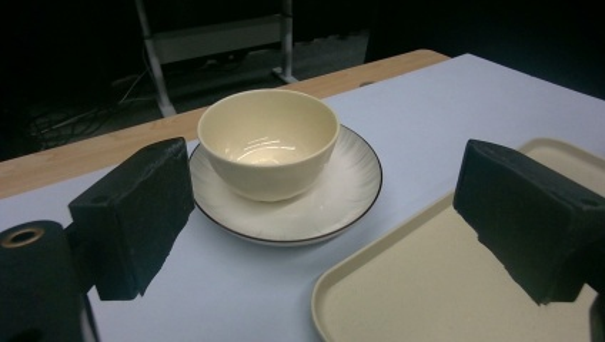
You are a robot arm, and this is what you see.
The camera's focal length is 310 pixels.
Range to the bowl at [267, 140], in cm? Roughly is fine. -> Roughly 34 cm from the viewpoint.
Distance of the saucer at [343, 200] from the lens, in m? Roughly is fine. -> Around 0.29 m.
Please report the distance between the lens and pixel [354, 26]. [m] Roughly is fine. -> The depth is 2.55 m.
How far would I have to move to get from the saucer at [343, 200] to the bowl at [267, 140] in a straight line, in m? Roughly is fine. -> Straight line: 0.11 m.
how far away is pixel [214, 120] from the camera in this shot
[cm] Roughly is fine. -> That's 28 cm.
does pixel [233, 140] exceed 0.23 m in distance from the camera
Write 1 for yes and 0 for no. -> 1
